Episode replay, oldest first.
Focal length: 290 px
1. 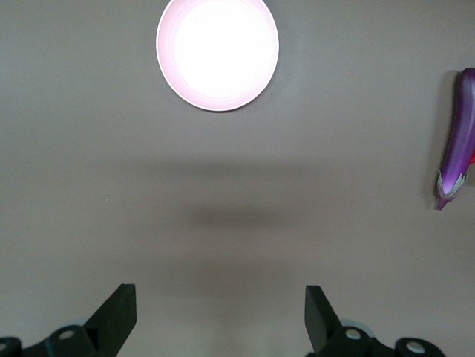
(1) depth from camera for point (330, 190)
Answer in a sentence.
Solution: The distance from the camera to point (330, 190) is 54.3cm.
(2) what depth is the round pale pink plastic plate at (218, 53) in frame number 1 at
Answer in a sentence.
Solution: The round pale pink plastic plate at (218, 53) in frame number 1 has a depth from the camera of 48.0cm.
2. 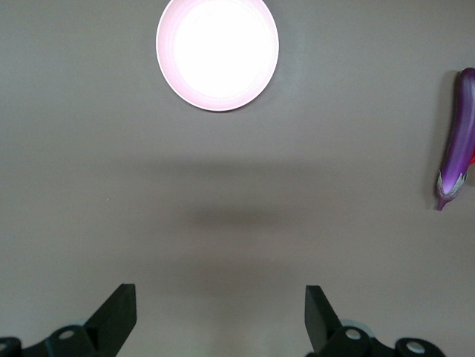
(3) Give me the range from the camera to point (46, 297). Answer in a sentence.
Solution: Point (46, 297) sits 60.6cm from the camera.
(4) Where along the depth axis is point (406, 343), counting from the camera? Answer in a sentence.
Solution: Point (406, 343) appears at a camera distance of 9.7cm.
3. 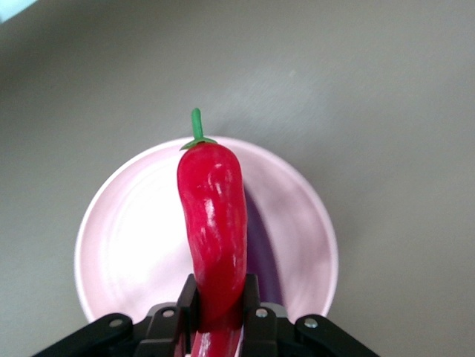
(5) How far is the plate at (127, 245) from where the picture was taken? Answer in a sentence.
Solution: Seen from the camera, the plate at (127, 245) lies at a depth of 23.4cm.
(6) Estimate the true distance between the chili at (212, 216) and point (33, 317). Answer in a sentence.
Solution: Point (33, 317) lies at a distance from the chili at (212, 216) of about 22.8cm.
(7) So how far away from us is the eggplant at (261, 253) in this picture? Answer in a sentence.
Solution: In this image, the depth of the eggplant at (261, 253) is roughly 23.1cm.
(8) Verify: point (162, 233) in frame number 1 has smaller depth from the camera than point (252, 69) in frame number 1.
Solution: No
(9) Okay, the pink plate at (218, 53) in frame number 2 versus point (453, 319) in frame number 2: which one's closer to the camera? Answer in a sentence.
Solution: Comparing the pink plate at (218, 53) in frame number 2 with point (453, 319) in frame number 2, the nearer to the camera is the pink plate at (218, 53) in frame number 2.
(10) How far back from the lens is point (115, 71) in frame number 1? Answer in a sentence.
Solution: From where the picture was taken, point (115, 71) in frame number 1 is about 49.4cm away.
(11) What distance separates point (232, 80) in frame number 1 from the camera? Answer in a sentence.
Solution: From the lens, point (232, 80) in frame number 1 is about 48.8cm away.
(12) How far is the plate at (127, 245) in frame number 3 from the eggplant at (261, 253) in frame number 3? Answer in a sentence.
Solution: The distance from the plate at (127, 245) in frame number 3 to the eggplant at (261, 253) in frame number 3 is 11.0cm.
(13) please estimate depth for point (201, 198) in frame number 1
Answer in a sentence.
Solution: Looking through the camera, point (201, 198) in frame number 1 is about 54.9cm away.
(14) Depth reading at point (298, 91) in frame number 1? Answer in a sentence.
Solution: Judging by eye, point (298, 91) in frame number 1 is 50.0cm from the camera.
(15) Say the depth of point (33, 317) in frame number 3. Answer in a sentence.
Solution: Point (33, 317) in frame number 3 appears at a camera distance of 24.7cm.
